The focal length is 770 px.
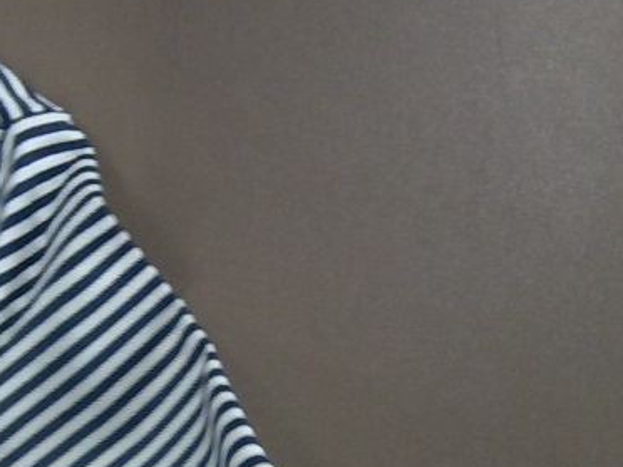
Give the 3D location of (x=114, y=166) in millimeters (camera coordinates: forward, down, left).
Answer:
(225, -20, 57)

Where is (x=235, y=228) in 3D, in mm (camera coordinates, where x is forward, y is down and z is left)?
(219, -1, 22)

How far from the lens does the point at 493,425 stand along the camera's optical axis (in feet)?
0.67

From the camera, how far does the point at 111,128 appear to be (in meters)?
0.23

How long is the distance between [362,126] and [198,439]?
3.91 inches

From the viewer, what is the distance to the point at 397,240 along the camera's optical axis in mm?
218

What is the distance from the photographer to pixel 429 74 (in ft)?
0.75

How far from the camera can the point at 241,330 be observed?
8.35 inches

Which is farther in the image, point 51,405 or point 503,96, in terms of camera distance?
point 503,96

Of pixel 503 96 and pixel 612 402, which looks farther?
pixel 503 96

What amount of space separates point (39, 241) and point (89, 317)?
0.087 feet

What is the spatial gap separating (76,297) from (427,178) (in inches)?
4.04

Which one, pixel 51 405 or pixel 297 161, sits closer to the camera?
pixel 51 405

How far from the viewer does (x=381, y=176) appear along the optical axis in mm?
222

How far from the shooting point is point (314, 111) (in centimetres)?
22.8

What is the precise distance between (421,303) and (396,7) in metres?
0.09

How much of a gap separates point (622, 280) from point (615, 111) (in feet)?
0.16

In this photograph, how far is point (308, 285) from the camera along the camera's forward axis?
0.706 feet

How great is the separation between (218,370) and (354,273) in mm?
47

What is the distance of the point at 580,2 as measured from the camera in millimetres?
234

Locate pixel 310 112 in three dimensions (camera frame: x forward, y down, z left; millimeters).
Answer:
(228, -35, 0)
